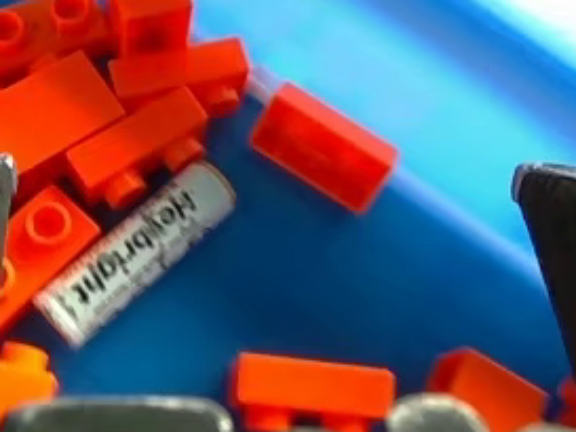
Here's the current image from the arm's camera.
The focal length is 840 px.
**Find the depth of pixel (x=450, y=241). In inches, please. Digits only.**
7.8

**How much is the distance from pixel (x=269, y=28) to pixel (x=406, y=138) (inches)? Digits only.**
1.6

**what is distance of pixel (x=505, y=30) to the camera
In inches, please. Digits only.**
6.0

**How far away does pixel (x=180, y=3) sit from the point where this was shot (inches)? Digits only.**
6.8

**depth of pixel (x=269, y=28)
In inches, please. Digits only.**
7.4

